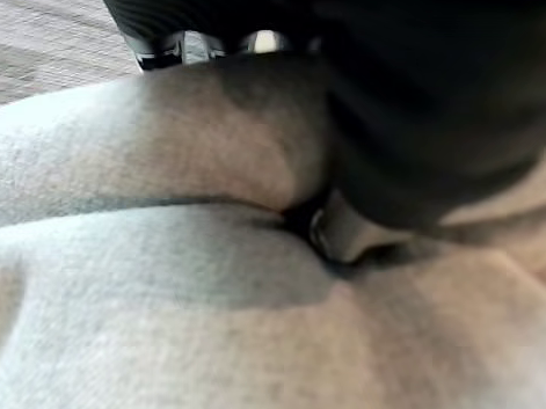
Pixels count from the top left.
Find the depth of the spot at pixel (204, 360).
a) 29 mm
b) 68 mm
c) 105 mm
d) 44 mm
b)
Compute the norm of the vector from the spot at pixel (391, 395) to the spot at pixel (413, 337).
13 mm
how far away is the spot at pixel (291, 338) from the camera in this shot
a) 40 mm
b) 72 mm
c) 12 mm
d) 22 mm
b)
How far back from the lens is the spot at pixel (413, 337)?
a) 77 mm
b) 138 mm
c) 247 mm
a)
